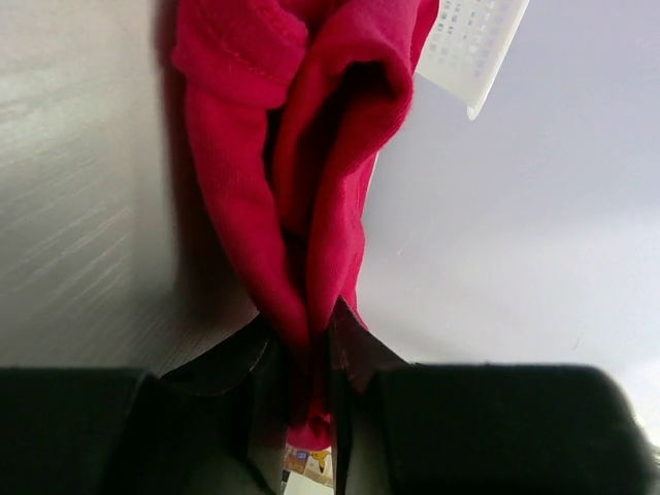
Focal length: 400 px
Distance between the point at (192, 243) and the point at (554, 149) please
a) 76.1 cm
b) 44.6 cm
c) 130.0 cm
d) 26.1 cm
-> a) 76.1 cm
Distance between the point at (318, 397) and the point at (212, 64) please
a) 20.7 cm
b) 13.6 cm
c) 9.0 cm
d) 31.3 cm
-> c) 9.0 cm
Distance between the point at (99, 384) and the point at (500, 54) please
a) 90.7 cm
b) 176.1 cm
c) 342.0 cm
d) 46.7 cm
-> d) 46.7 cm
Do you think the point at (99, 384) or the point at (212, 64) is closer to the camera?
a) the point at (99, 384)
b) the point at (212, 64)
-> a) the point at (99, 384)
What's the z-distance of the point at (192, 243) from the camera?
a) 9.1 cm
b) 4.2 cm
-> a) 9.1 cm
